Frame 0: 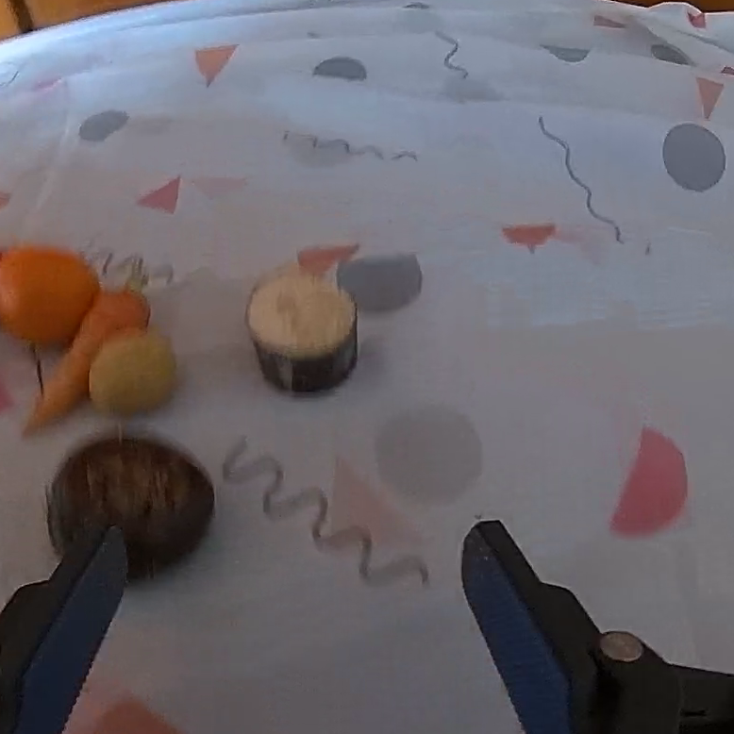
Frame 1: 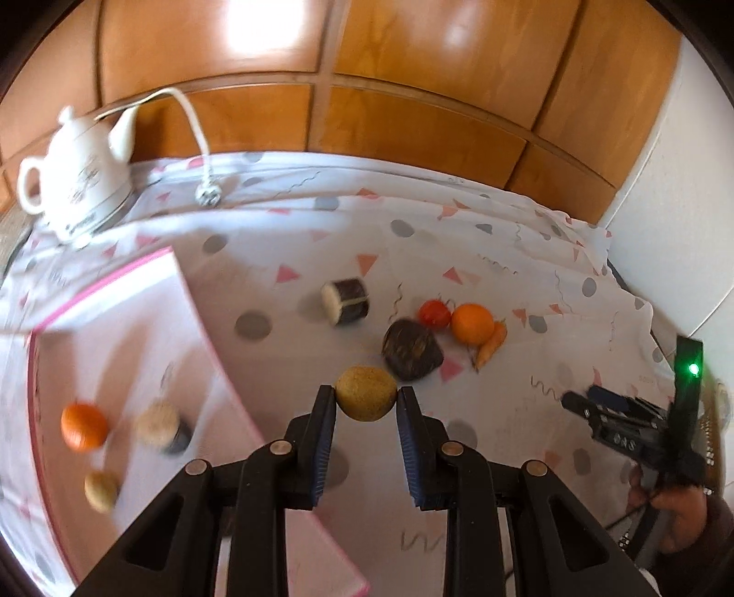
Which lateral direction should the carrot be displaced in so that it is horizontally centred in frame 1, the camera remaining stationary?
left
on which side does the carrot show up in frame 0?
left
